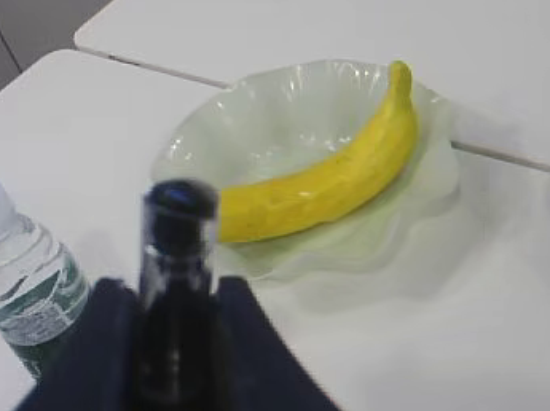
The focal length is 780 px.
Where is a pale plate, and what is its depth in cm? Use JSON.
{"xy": [278, 121], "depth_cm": 63.8}
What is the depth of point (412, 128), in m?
0.549
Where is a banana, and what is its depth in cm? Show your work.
Position in the image: (289, 204)
Edges: (234, 241), (414, 107)
Span in the image = √((414 − 234)² + (241 − 107)²) = 224 px
Real span ≈ 15.7 cm
Depth = focal length × real span ÷ span in the image = 780 × 15.7 ÷ 224 = 54.7 cm
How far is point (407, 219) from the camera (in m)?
0.541
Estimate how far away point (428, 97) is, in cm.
56.6
